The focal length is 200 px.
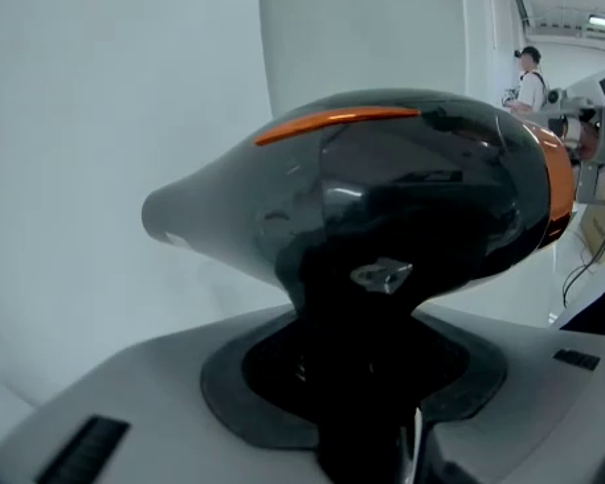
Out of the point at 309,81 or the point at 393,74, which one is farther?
the point at 393,74

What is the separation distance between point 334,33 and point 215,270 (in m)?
0.732

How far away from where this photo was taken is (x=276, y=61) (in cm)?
40.2

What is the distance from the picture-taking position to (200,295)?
0.411 meters

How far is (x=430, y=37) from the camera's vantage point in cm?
54.7

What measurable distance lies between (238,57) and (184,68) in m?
0.094

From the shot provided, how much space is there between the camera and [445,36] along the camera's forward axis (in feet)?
1.893

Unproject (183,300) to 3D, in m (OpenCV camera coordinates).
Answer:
(-0.252, 0.128, 0.412)

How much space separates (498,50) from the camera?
32.16 inches

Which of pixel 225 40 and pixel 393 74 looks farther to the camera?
pixel 393 74

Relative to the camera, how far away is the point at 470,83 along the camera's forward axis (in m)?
0.830

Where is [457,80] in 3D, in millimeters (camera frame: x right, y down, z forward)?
(974, -1050, 781)

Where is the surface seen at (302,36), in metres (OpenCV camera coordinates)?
(-0.033, -0.560, 0.386)

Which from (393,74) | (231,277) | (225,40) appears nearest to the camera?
(225,40)

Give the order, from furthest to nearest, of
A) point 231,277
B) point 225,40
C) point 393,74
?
1. point 393,74
2. point 231,277
3. point 225,40

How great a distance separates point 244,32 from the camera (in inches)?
9.42

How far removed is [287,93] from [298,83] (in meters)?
0.044

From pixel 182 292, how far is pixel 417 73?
3.899 feet

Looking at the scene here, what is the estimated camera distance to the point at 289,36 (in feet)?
1.232

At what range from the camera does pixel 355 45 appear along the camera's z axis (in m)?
0.453

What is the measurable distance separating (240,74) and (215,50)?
0.200 ft

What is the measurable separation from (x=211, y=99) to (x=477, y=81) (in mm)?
1722

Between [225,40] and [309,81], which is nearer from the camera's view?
[225,40]
